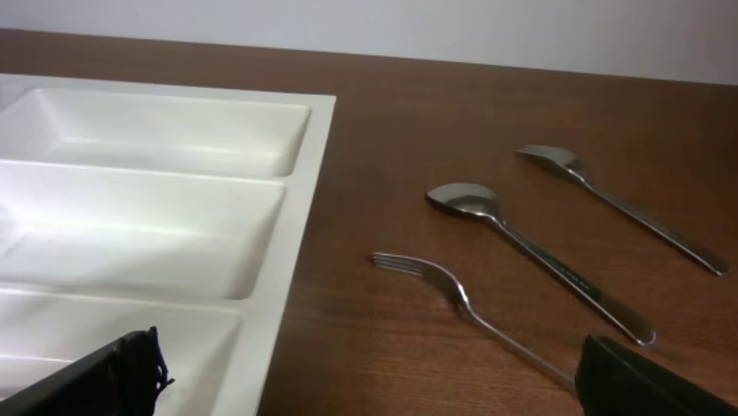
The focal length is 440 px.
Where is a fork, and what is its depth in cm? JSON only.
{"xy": [556, 160], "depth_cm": 39.9}
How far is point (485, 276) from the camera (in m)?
0.31
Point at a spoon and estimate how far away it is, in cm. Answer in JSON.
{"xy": [460, 197], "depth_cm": 35.8}
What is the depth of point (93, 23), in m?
0.59
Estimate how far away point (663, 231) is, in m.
0.34
